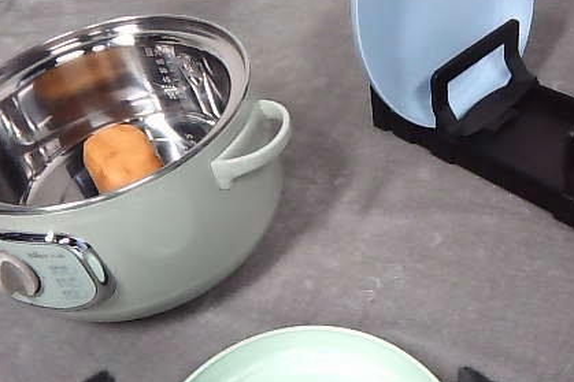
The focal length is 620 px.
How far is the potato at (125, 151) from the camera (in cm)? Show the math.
Actual span: about 5.2 cm
Opposite edges: (88, 170), (150, 140)
Span in the image = sqrt((150 - 88)^2 + (170 - 140)^2) = 69 px
Depth = focal length * actual span / span in the image = 620 * 5.2 / 69 = 46.7 cm
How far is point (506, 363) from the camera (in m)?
0.403
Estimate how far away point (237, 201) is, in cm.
43.4
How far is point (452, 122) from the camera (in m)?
0.526
